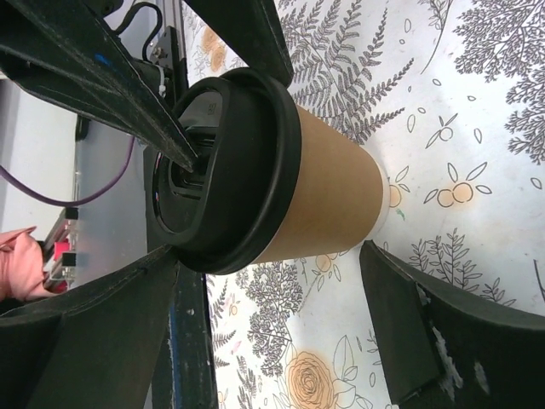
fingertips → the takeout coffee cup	4.5 centimeters.
